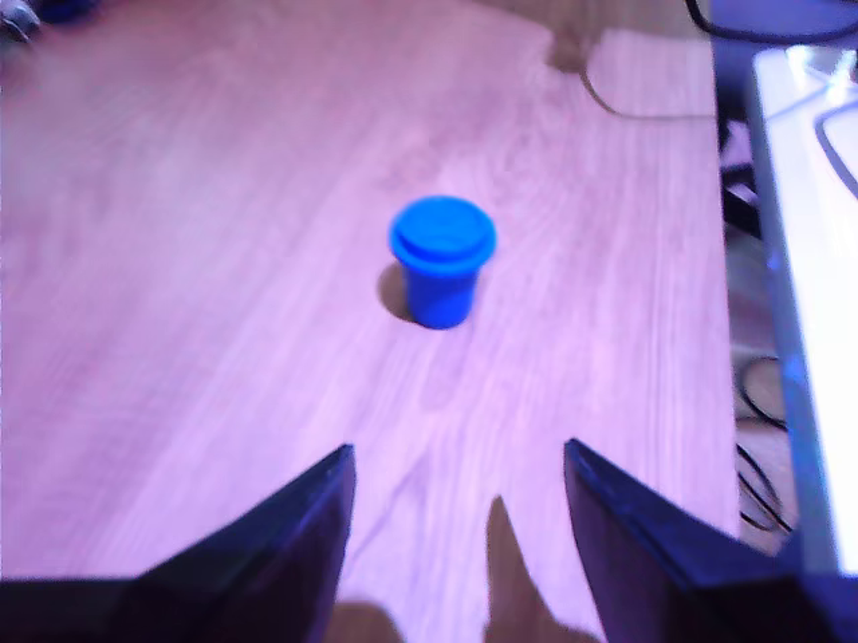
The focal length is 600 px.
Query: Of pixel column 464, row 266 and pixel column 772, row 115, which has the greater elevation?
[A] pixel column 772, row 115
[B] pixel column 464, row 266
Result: B
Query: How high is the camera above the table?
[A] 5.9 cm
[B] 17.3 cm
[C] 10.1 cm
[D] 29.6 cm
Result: B
